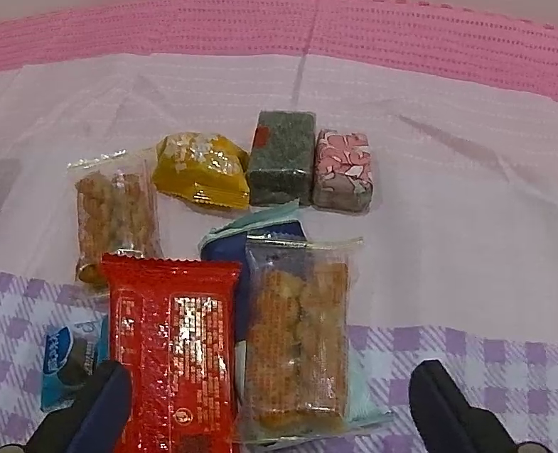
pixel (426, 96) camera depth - 0.33 m
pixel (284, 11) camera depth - 0.42 m
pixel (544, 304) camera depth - 0.21 m
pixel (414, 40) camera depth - 0.39 m
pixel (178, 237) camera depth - 0.25 m
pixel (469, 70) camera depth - 0.36 m
